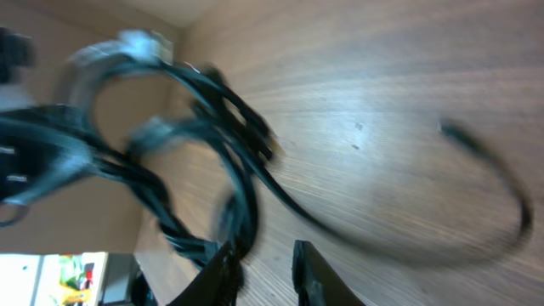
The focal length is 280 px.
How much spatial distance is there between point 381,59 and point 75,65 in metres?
0.857

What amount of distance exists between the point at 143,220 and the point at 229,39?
0.663 metres

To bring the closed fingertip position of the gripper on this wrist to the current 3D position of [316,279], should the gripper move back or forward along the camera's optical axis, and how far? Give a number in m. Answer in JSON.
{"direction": "back", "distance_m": 0.029}

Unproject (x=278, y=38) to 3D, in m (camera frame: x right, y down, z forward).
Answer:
(0.016, -0.198, 0.478)

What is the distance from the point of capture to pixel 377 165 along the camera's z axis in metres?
0.294

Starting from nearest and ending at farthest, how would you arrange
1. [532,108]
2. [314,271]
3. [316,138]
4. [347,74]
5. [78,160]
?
1. [314,271]
2. [78,160]
3. [532,108]
4. [347,74]
5. [316,138]

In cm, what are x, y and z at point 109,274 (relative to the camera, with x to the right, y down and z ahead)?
(-126.4, 96.3, 215.7)

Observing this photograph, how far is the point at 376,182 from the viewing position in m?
0.293

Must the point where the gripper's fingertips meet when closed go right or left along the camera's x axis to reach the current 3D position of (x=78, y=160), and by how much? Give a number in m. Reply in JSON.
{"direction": "left", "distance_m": 0.126}

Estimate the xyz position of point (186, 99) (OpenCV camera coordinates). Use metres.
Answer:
(-0.233, -0.148, 0.779)

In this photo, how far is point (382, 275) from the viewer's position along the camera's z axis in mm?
271

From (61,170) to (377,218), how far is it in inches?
10.96

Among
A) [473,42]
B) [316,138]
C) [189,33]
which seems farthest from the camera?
[189,33]

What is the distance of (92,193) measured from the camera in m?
0.853

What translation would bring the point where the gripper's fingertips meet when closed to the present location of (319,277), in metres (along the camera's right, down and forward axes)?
(0.012, -0.005, -0.028)

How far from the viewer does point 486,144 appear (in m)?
0.223

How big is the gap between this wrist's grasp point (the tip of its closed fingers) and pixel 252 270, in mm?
370

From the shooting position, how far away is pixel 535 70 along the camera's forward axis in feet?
0.679

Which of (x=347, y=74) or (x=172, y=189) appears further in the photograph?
(x=172, y=189)

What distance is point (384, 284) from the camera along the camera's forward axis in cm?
26.8

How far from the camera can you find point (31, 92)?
75.1cm

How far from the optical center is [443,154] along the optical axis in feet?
0.810

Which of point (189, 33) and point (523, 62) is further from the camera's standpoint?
point (189, 33)

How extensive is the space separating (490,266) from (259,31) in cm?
49.1

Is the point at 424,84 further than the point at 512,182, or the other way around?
the point at 424,84

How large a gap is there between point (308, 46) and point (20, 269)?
2.532 m

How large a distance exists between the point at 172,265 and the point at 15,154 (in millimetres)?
563
